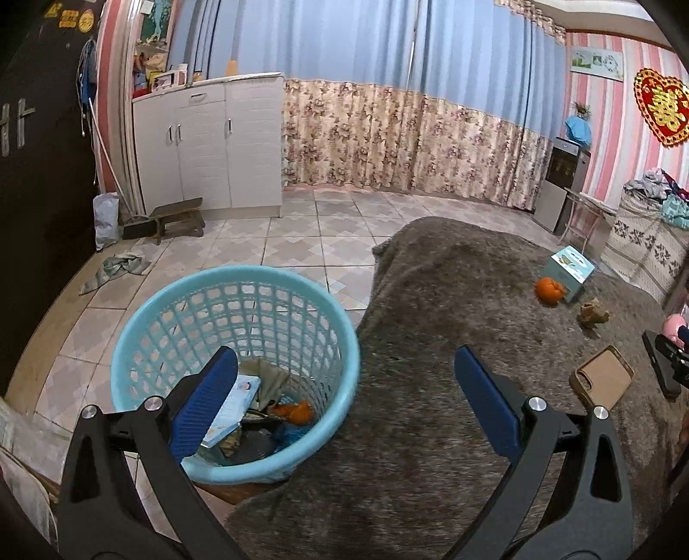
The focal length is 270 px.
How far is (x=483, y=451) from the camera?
0.492 feet

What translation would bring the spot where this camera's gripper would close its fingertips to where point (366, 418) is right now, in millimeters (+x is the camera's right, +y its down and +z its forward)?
(17, 73, 49)

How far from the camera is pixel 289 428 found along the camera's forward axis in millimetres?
328

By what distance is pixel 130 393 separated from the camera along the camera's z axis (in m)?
0.171

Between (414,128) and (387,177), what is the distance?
51.6cm

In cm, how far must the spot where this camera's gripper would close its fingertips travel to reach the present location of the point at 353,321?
85.3

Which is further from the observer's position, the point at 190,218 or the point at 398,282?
the point at 190,218

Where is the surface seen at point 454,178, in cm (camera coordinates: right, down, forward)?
(107.1, -93.0, 231.5)

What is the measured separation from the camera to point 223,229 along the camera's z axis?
148.6 centimetres

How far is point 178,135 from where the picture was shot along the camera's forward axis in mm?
1203

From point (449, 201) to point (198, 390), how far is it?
8.601ft

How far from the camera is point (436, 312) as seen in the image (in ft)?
0.910

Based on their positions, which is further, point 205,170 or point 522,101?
point 522,101

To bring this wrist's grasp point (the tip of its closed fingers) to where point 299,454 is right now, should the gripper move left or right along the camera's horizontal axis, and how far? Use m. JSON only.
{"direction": "left", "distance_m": 0.029}

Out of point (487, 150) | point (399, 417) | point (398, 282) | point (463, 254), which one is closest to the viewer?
point (399, 417)

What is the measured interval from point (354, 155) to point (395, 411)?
219.3 centimetres

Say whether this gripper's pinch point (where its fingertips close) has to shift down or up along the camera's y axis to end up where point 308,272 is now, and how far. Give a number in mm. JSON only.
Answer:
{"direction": "up", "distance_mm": 48}

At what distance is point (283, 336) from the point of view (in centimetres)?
35.6

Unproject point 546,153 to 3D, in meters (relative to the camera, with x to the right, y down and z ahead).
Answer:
(2.222, -1.332, 2.053)

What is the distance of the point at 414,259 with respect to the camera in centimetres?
37.3

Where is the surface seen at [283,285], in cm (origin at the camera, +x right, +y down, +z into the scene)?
(-7.2, 1.3, 31.6)

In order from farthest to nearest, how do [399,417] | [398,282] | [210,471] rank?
[398,282]
[399,417]
[210,471]

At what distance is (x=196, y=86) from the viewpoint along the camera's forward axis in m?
1.056

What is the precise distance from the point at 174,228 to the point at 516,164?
3.120m

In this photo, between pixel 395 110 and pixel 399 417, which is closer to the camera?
pixel 399 417

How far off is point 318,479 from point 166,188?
180.3 centimetres

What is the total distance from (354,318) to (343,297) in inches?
5.00
